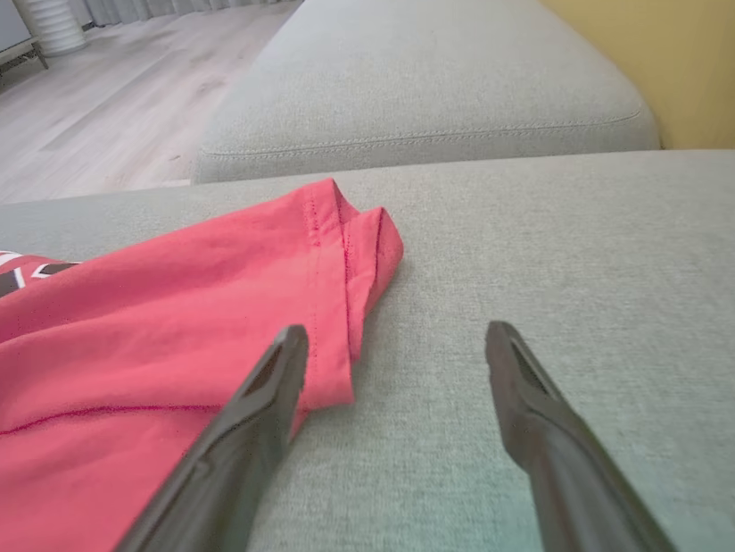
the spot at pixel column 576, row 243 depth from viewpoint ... 9.3 in
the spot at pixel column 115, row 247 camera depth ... 11.3 in
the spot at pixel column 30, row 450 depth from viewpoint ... 6.0 in
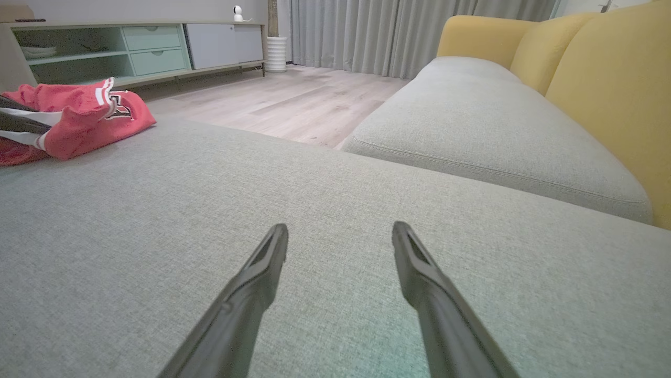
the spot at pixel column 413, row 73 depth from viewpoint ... 127.0 in
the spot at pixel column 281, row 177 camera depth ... 10.2 in
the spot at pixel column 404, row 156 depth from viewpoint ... 18.8 in
